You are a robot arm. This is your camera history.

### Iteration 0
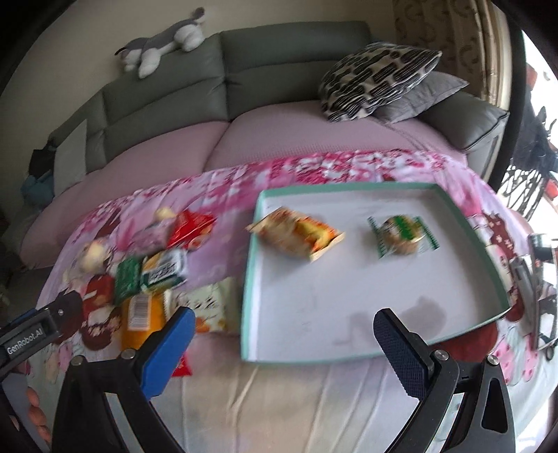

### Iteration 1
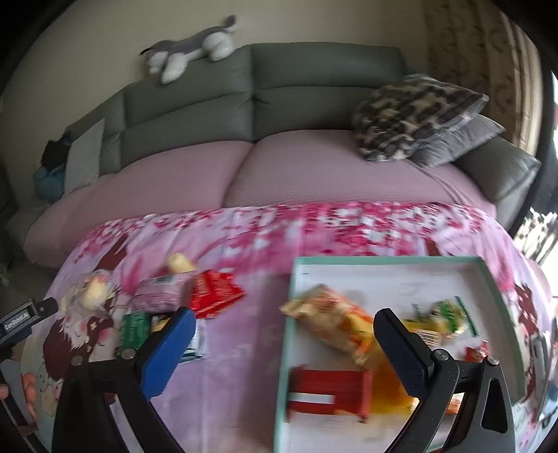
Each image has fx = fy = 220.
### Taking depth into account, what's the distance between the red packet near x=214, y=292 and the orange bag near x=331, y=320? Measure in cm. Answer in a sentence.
Measured in 3D, the distance from the red packet near x=214, y=292 to the orange bag near x=331, y=320 is 12.2cm.

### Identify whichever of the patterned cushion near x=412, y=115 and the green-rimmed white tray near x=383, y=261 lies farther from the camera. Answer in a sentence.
Depth comparison of the patterned cushion near x=412, y=115 and the green-rimmed white tray near x=383, y=261: the farther is the patterned cushion.

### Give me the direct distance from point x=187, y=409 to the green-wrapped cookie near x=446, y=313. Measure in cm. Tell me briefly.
From point x=187, y=409 to the green-wrapped cookie near x=446, y=313 it is 29.9cm.

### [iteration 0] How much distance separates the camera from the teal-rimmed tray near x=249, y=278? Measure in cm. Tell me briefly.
The teal-rimmed tray near x=249, y=278 sits 21.2cm from the camera.

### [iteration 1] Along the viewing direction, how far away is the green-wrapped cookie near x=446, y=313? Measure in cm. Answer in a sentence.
From where the picture was taken, the green-wrapped cookie near x=446, y=313 is about 18.2cm away.

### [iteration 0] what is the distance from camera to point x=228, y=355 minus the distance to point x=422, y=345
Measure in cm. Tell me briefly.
Along the depth axis, point x=228, y=355 lies beyond point x=422, y=345 by 11.9cm.

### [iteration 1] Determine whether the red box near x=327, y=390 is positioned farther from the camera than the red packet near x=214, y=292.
no

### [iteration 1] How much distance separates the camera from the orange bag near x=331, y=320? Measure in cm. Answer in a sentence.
The range from the camera to the orange bag near x=331, y=320 is 19.0cm.

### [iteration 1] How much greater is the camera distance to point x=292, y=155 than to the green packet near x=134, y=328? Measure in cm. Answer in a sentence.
The extra depth of point x=292, y=155 over the green packet near x=134, y=328 is 36.3cm.

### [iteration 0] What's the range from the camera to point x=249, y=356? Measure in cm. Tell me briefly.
The camera depth at point x=249, y=356 is 16.7cm.

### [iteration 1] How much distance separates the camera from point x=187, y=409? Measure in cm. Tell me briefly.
Looking through the camera, point x=187, y=409 is about 15.7cm away.

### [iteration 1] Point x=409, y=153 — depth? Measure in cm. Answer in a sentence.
Relative to the camera, point x=409, y=153 sits at a depth of 46.6cm.

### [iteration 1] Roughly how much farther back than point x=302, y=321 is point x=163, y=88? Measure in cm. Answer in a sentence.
The additional distance from the camera to point x=163, y=88, beyond point x=302, y=321, is 52.7cm.

